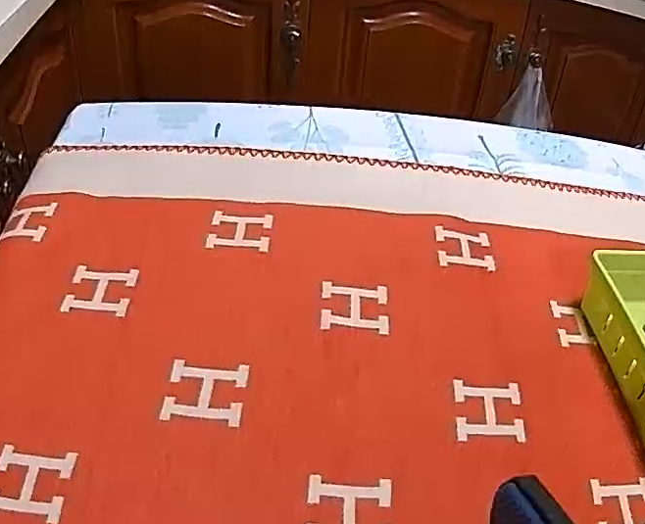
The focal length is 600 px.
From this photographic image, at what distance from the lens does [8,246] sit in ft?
1.369

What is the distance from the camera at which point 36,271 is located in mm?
402

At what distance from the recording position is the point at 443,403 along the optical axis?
36.0cm

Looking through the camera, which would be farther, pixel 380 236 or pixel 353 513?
pixel 380 236

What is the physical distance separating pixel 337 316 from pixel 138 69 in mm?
711

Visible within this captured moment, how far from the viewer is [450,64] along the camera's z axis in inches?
38.64

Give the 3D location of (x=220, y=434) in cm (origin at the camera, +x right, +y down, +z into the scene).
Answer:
(-5.7, 9.7, 32.7)

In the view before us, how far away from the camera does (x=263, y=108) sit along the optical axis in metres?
0.611

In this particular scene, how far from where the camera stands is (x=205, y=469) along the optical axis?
30.9 centimetres

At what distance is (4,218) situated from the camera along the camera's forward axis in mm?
600

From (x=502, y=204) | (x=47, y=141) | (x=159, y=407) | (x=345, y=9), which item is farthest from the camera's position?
(x=345, y=9)

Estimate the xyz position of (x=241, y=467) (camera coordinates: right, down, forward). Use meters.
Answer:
(-0.042, 0.112, 0.313)

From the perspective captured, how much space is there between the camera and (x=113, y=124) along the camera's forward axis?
566 millimetres

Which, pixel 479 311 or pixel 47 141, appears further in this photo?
pixel 47 141

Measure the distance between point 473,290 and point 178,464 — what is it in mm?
246

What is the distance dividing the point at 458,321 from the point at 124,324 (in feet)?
0.742

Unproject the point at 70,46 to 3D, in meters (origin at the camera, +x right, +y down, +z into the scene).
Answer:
(-0.373, -0.338, 0.822)

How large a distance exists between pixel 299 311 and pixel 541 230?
240 mm

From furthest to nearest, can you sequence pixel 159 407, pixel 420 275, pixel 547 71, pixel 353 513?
pixel 547 71, pixel 420 275, pixel 159 407, pixel 353 513

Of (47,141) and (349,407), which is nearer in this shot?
(349,407)

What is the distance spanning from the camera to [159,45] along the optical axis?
91.4cm

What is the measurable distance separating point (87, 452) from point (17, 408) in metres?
0.056

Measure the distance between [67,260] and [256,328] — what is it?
153 mm
